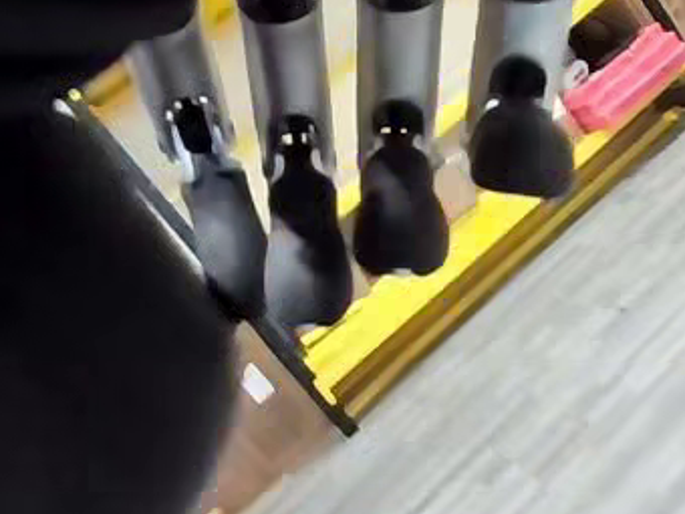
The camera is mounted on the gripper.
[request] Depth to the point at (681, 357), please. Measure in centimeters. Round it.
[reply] roughly 127 cm
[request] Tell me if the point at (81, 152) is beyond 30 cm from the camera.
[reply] no
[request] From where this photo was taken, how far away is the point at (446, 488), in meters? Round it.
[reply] roughly 1.44 m
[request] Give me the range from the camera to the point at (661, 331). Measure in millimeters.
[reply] roughly 1382 mm
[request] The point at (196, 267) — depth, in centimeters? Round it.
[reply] roughly 16 cm
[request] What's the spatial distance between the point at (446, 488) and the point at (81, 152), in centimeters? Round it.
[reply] roughly 144 cm
